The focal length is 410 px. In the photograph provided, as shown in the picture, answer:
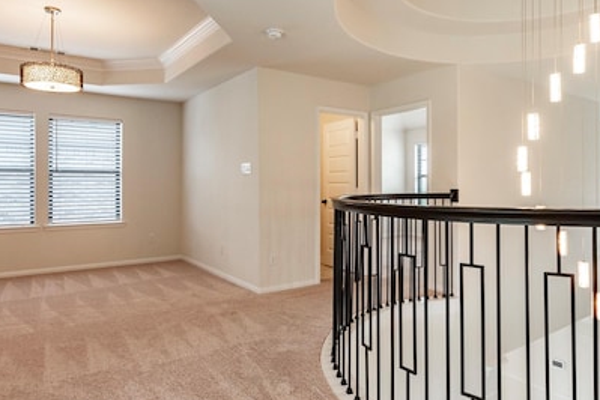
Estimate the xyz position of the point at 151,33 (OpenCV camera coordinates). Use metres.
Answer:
(-1.63, -1.83, 4.51)

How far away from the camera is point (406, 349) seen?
3789mm

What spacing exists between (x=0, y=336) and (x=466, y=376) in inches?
175

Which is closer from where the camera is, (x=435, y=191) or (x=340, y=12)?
(x=340, y=12)

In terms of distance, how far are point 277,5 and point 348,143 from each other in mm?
2865

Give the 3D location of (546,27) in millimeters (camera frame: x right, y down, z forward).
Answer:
(2502, -1750, 4113)

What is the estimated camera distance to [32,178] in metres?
5.72

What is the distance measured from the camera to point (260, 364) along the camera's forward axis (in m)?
2.89

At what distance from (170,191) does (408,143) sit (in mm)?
4797

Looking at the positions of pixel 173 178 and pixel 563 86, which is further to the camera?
pixel 173 178

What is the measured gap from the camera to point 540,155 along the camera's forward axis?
5.50 metres

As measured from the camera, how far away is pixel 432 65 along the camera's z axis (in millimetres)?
4603

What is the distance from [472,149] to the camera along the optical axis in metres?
4.70

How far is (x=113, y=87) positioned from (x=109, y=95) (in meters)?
0.51

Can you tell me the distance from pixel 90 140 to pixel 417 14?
15.9ft

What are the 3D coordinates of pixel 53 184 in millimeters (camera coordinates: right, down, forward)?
(-3469, -230, 5869)

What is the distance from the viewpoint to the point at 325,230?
6357 mm

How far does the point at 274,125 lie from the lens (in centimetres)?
474

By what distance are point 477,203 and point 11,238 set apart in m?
5.97

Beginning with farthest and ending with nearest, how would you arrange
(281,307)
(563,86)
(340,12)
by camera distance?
(563,86) > (281,307) > (340,12)

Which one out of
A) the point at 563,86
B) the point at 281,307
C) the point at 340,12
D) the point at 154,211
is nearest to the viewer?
the point at 340,12

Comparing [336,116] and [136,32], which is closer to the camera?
[136,32]

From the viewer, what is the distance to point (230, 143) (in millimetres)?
5222
